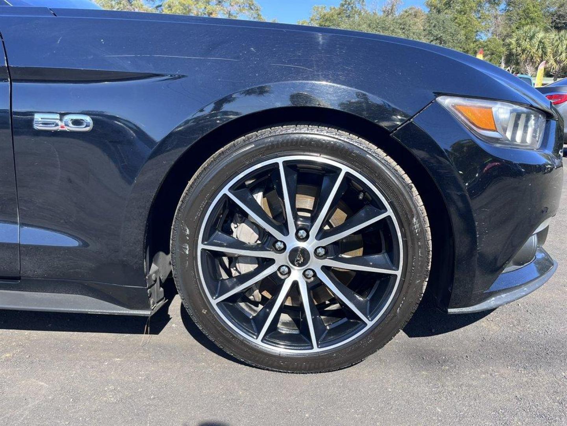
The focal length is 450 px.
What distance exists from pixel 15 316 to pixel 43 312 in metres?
0.14

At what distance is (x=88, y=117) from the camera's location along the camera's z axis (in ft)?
5.80

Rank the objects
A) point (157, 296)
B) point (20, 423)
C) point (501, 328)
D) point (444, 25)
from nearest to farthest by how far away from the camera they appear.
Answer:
point (20, 423), point (157, 296), point (501, 328), point (444, 25)

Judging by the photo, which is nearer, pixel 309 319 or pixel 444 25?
pixel 309 319

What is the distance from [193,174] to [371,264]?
0.89 m

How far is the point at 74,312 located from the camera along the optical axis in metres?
1.92

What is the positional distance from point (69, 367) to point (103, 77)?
50.7 inches

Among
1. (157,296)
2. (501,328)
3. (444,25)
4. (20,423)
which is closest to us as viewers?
(20,423)

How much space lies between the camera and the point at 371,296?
2021mm

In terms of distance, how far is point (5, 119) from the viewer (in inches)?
69.6

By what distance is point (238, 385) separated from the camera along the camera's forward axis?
1.97 meters

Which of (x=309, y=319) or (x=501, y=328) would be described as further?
(x=501, y=328)

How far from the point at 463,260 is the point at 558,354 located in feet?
2.67

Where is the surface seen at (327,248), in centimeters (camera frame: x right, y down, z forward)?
(19, 15, 193)

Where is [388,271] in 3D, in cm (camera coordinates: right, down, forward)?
(44, 25, 189)

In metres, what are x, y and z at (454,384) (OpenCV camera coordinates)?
(0.75, 0.75, 1.98)

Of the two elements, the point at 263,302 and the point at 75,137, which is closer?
the point at 75,137

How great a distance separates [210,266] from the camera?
6.55ft

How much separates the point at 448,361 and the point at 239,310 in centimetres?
102

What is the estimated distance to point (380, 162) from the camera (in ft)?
5.91

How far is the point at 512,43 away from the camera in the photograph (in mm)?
39969

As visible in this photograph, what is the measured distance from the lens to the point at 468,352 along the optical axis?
2.21 metres

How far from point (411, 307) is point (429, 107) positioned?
0.83m
